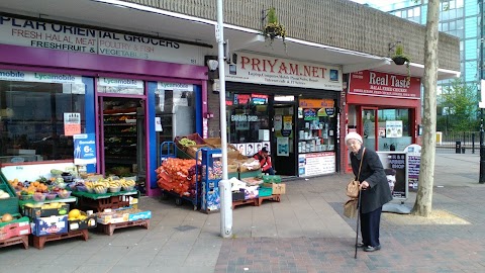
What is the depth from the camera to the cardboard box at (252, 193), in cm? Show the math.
Edge pixels: (244, 191), (258, 191)
Actual span across the view ≈ 30.3 cm
Span in the image = 258 - 244 = 14 px
Focal length ≈ 410 px
Depth = focal length × actual span / span in the image = 410 × 30.3 / 14 = 887.4 cm
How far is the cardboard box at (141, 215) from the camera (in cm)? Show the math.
Edge pixels: (128, 217), (151, 214)
Actual span across the view ≈ 38.1 cm
Span in the image = √((151 - 128)² + (217 - 214)²) = 23 px
Depth = focal length × actual span / span in the image = 410 × 38.1 / 23 = 679.2 cm
